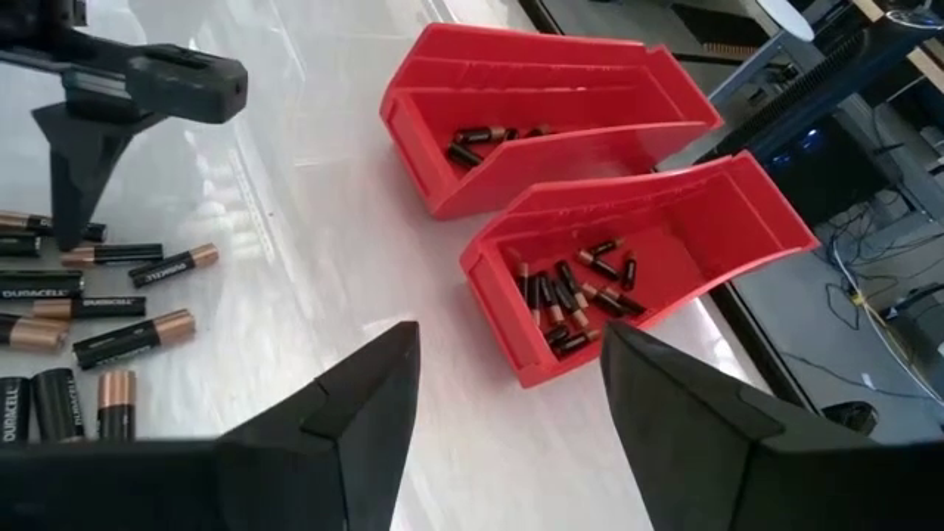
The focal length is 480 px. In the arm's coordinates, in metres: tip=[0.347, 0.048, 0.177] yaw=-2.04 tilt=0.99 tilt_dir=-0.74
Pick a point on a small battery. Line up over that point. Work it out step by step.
Small battery: at (56, 404)
Going straight down, the gripper lands at: (356, 471)
Offset right in the picture ≈ -0.133 m
Offset up in the picture ≈ 0.013 m
Picture right, in the arm's axes = (cos(yaw), sin(yaw)) = (cos(-2.04), sin(-2.04)) = (-0.452, -0.892)
Picture up, in the arm's axes = (-sin(yaw), cos(yaw)) = (0.892, -0.452)
Move = offset right · picture right + offset up · picture up = -0.133 · (-0.452, -0.892) + 0.013 · (0.892, -0.452) = (0.072, 0.113) m
Goal = tip + move = (0.347, 0.048) + (0.072, 0.113) = (0.419, 0.161) m
Distance to move = √(0.072² + 0.113²) = 0.134 m
Lined up before moving (within 0.02 m)? 0.134 ≥ 0.02, so no
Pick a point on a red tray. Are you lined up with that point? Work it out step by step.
Red tray: at (608, 89)
Going straight down, the gripper lands at: (356, 471)
Offset right in the picture ≈ 0.197 m
Offset up in the picture ≈ 0.362 m
Picture right, in the arm's axes = (cos(yaw), sin(yaw)) = (cos(-2.04), sin(-2.04)) = (-0.452, -0.892)
Picture up, in the arm's axes = (-sin(yaw), cos(yaw)) = (0.892, -0.452)
Move = offset right · picture right + offset up · picture up = 0.197 · (-0.452, -0.892) + 0.362 · (0.892, -0.452) = (0.234, -0.339) m
Goal = tip + move = (0.347, 0.048) + (0.234, -0.339) = (0.581, -0.291) m
Distance to move = √(0.234² + (-0.339)²) = 0.412 m
Lined up (within 0.02 m)? 0.412 ≥ 0.02, so no
